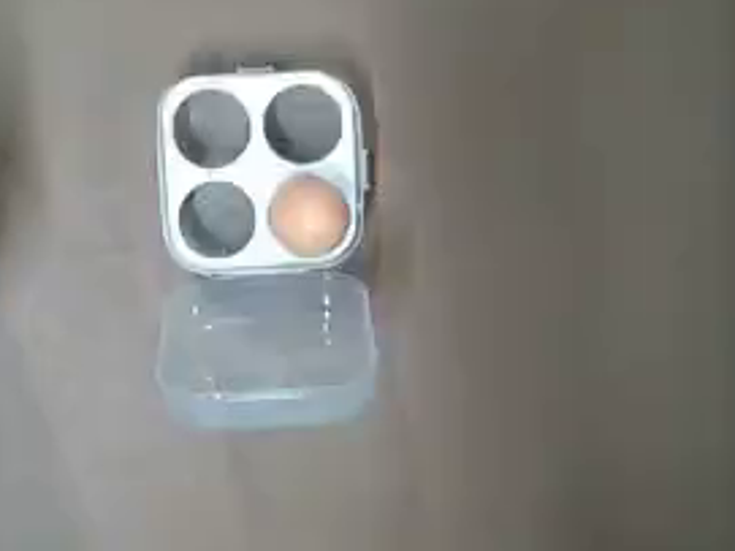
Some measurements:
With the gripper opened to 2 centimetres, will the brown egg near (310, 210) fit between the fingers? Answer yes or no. No.
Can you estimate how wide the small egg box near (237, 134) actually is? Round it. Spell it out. Eleven centimetres.
